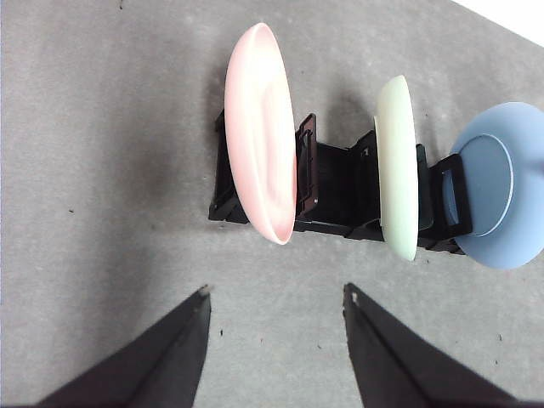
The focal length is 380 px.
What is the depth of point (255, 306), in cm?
39.8
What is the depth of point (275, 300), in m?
0.409
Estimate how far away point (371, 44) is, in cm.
60.4
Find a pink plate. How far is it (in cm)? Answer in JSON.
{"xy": [274, 178], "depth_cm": 38.4}
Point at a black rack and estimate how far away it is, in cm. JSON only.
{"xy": [337, 178], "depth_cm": 47.9}
